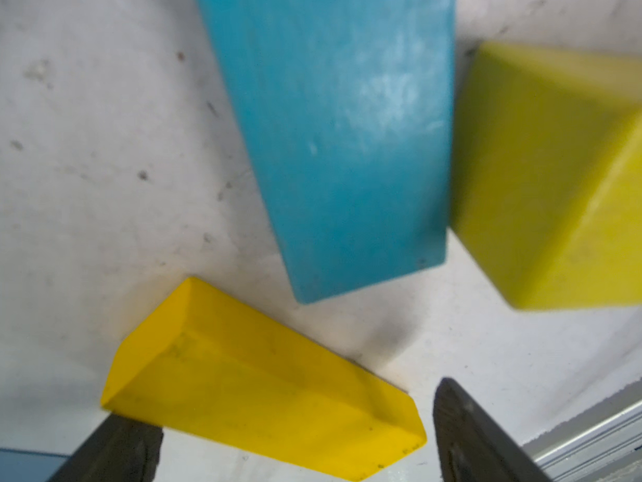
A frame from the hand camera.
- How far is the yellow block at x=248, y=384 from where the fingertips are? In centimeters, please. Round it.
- About 3 centimeters
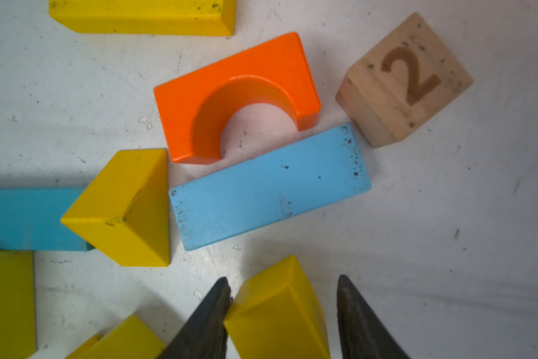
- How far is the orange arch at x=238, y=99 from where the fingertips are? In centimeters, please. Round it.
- About 8 centimeters
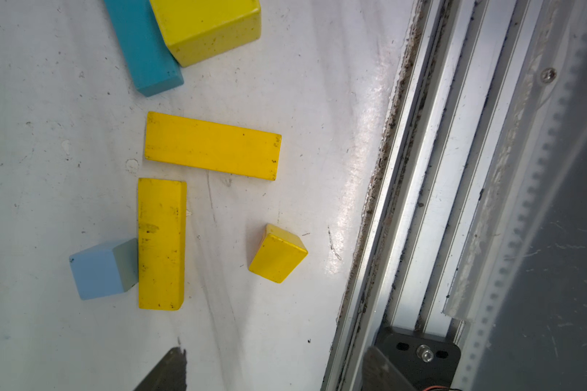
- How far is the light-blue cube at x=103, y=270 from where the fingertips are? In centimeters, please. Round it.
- About 12 centimeters
